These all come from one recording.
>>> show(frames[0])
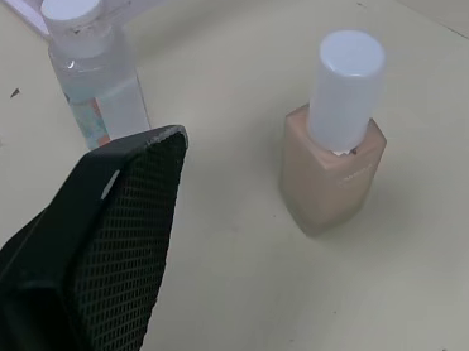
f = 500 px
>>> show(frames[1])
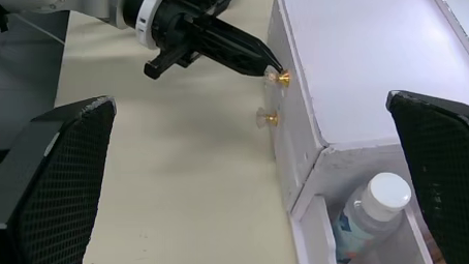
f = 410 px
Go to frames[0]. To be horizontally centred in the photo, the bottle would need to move right.
